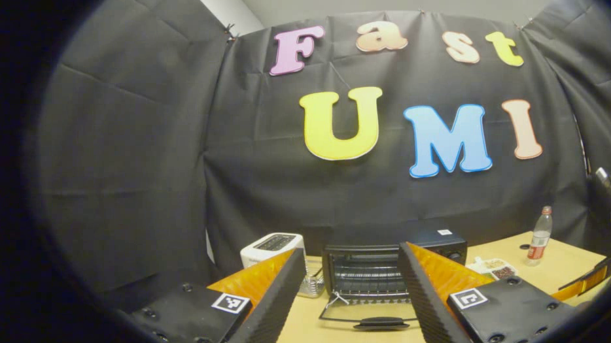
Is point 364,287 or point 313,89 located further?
point 313,89

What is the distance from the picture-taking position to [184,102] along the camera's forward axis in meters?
0.856

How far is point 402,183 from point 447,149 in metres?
0.244

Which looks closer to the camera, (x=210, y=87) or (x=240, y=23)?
(x=210, y=87)

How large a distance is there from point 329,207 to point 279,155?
1.062ft

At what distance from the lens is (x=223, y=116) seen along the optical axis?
98.9 centimetres

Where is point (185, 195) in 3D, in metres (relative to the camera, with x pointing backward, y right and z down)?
(-0.825, -0.543, 0.131)

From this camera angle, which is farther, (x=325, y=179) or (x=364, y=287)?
(x=325, y=179)

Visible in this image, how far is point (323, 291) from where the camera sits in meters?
0.554

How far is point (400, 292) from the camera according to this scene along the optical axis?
44.0 centimetres

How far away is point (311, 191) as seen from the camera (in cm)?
83.9

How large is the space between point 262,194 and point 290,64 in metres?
0.767

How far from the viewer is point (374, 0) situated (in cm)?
161.4

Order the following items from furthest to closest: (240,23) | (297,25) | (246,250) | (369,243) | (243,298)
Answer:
(240,23) > (297,25) > (246,250) > (369,243) > (243,298)

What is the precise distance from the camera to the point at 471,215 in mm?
618

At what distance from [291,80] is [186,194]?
79.2cm

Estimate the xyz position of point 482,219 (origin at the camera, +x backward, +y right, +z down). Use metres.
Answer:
(-0.598, 0.691, 0.244)

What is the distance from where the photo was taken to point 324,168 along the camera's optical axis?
0.829m

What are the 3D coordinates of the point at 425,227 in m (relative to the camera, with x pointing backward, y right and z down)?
(-0.533, 0.349, 0.200)

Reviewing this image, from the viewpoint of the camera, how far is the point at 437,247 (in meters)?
0.391

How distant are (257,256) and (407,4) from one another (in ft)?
9.888

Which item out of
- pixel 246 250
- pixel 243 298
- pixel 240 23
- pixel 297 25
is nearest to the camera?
pixel 243 298

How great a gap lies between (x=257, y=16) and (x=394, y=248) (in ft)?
11.209
